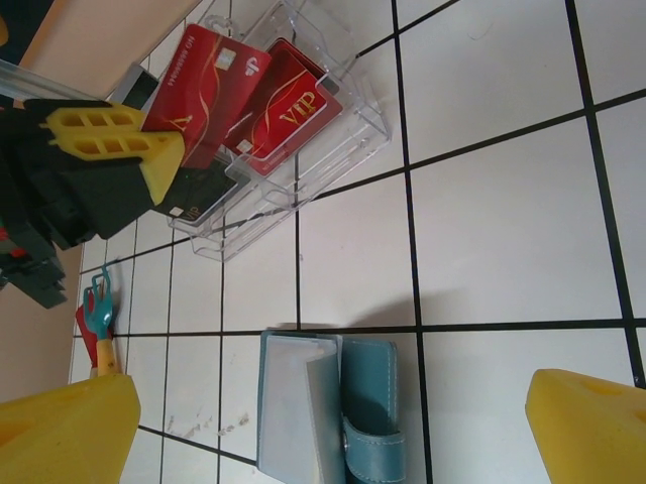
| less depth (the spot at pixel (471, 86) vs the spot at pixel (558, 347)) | spot at pixel (558, 347) |
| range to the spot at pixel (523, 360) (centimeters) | 19.3 |
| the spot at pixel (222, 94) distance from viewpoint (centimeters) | 23.0 |
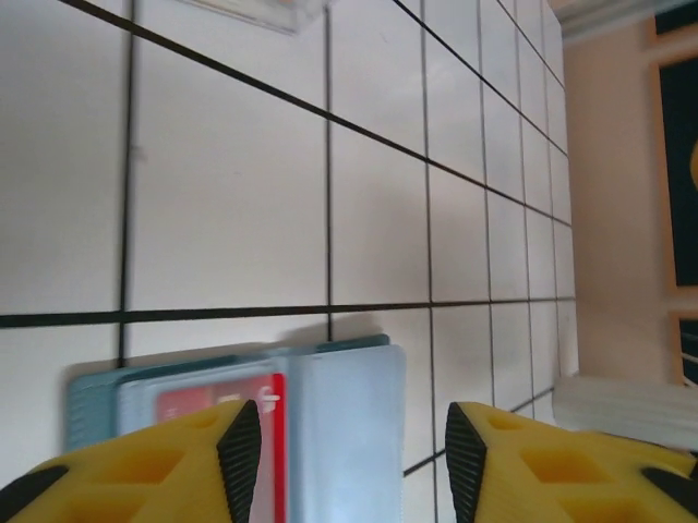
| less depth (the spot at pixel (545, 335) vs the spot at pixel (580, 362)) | spot at pixel (545, 335) |
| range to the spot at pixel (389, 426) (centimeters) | 21.3 |
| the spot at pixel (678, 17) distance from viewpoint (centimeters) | 58.5 |
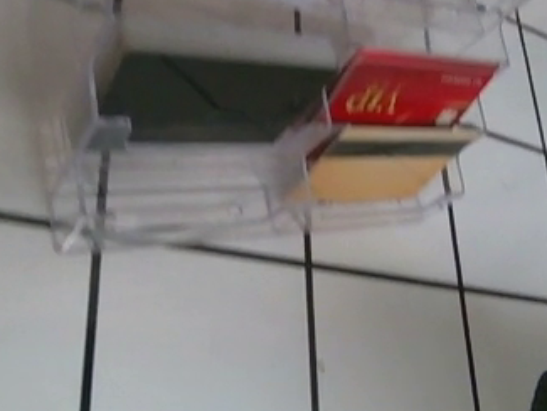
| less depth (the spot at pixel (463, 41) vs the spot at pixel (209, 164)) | spot at pixel (209, 164) |
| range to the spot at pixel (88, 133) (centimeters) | 21.2 |
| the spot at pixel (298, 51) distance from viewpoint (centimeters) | 22.8 |
